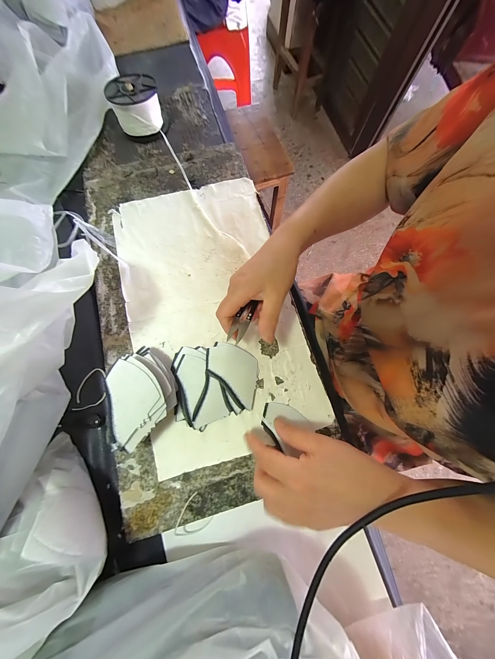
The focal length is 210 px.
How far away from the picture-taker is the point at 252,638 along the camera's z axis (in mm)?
178

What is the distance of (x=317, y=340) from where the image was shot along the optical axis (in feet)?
1.467

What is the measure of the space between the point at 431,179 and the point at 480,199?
0.063 m

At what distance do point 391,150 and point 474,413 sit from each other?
0.299 meters

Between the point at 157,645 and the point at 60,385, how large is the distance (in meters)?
0.296

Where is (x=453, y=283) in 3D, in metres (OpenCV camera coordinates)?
(0.200, -0.045, 0.205)

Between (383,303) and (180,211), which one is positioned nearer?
(383,303)

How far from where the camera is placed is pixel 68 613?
188 millimetres

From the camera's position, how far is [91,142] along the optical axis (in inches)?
15.80

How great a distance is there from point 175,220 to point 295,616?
51.1 centimetres

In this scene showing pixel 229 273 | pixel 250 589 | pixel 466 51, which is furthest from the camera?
pixel 466 51

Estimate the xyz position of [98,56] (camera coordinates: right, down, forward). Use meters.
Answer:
(-0.273, -0.501, 0.388)

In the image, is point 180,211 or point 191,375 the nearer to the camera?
point 191,375

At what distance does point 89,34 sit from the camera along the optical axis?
368 millimetres

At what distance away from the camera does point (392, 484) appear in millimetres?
183

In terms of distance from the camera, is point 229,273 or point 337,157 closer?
point 229,273

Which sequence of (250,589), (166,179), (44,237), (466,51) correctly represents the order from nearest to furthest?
(250,589) → (44,237) → (166,179) → (466,51)

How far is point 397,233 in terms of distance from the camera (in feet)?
0.897

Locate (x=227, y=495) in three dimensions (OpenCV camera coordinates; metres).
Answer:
(-0.026, 0.213, 0.271)

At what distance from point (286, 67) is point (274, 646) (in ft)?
8.141

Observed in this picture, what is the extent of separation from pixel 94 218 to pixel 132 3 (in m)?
0.659

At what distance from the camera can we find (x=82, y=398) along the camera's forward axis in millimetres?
316

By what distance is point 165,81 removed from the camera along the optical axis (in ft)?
1.875
